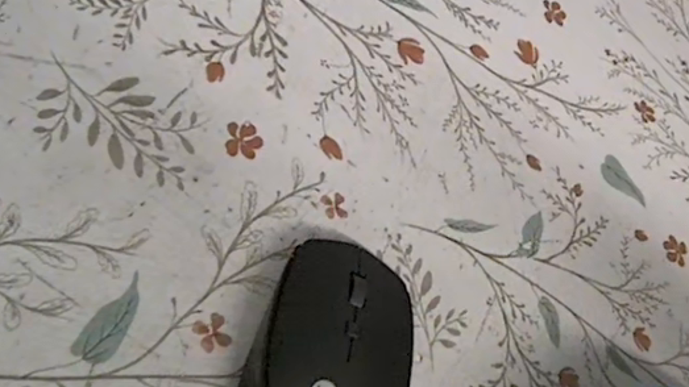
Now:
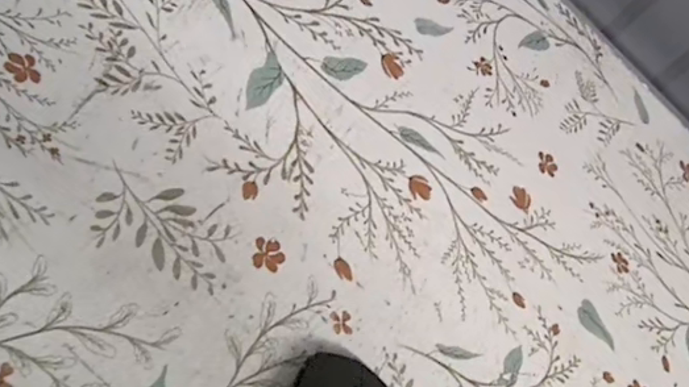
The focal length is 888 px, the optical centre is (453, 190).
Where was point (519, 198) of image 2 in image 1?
[525, 52]
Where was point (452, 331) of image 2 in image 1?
[461, 203]
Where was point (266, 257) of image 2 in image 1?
[241, 143]
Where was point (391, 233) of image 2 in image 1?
[383, 104]
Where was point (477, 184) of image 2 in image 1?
[476, 42]
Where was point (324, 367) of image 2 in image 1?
[315, 256]
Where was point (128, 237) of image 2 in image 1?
[78, 136]
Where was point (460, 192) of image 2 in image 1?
[457, 52]
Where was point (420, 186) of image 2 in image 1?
[411, 49]
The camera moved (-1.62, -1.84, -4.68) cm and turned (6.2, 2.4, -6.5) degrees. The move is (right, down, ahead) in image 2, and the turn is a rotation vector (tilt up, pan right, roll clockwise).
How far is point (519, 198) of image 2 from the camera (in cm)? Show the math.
Match in image 1: (525, 52)
Lens distortion: small, but non-square pixels can throw off triangulation
Depth by eye ≈ 53.3 cm
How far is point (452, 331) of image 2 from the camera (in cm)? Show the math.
Match in image 1: (461, 203)
Lens distortion: small, but non-square pixels can throw off triangulation
Depth by eye ≈ 45.7 cm
